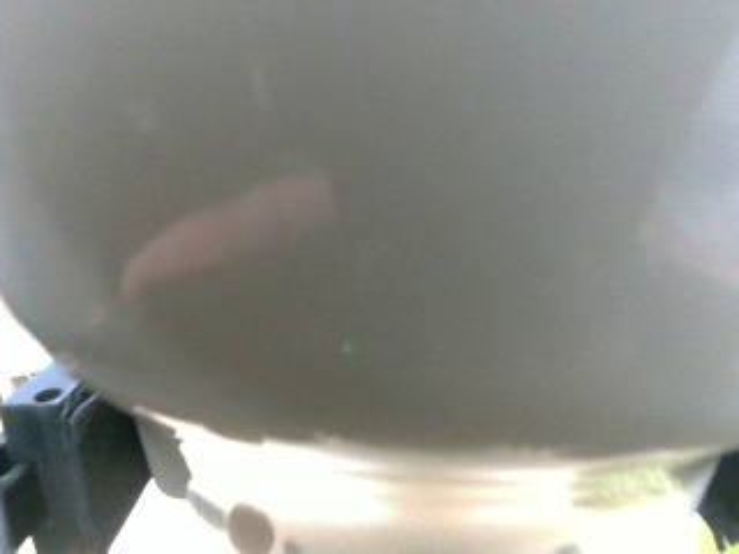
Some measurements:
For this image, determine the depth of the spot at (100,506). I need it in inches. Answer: 2.8 inches.
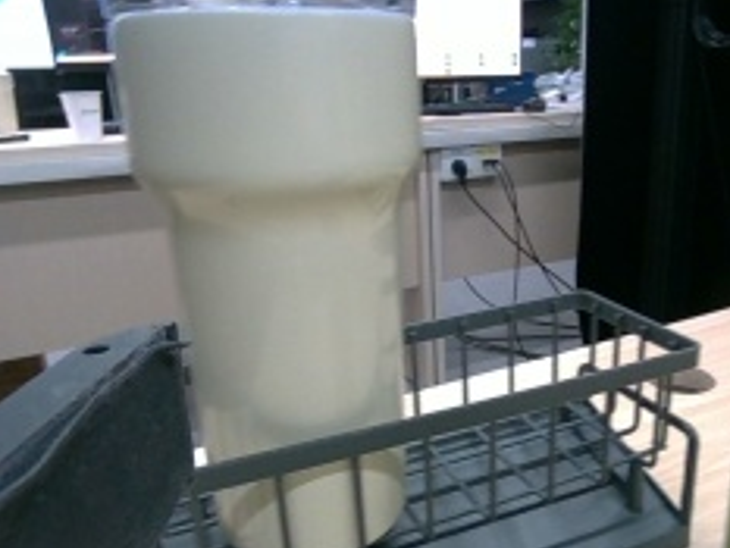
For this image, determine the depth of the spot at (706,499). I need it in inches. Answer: 13.7 inches.
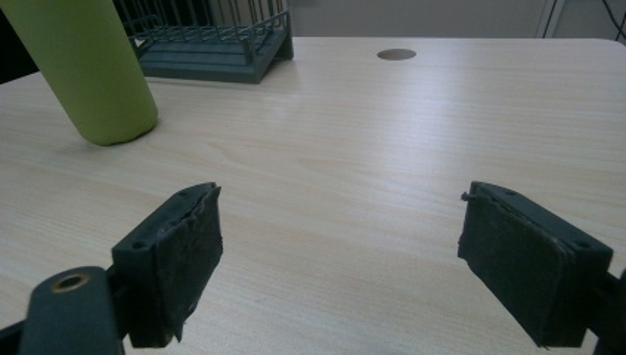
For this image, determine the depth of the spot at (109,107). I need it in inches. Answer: 10.7 inches.
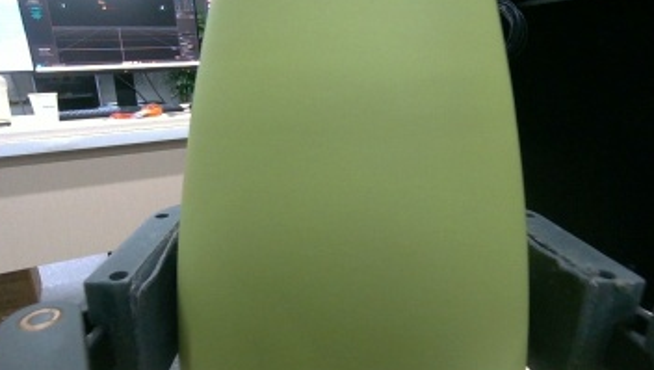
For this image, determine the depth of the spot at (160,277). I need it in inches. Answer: 3.0 inches.
